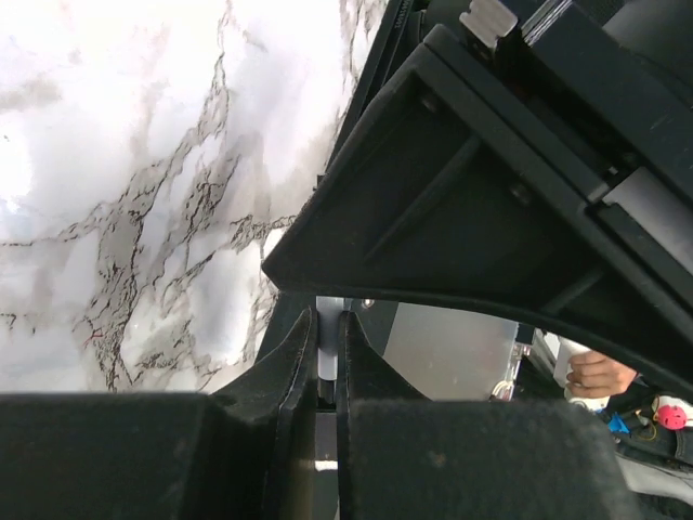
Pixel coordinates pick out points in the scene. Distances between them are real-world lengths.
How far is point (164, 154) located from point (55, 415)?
About 144 mm
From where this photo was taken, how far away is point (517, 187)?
About 96 mm
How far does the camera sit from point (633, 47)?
About 86 mm
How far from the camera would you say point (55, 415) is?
About 34 mm
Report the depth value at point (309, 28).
About 211 mm
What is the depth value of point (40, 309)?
About 133 mm
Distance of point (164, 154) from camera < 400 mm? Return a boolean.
True
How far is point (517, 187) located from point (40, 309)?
About 144 mm
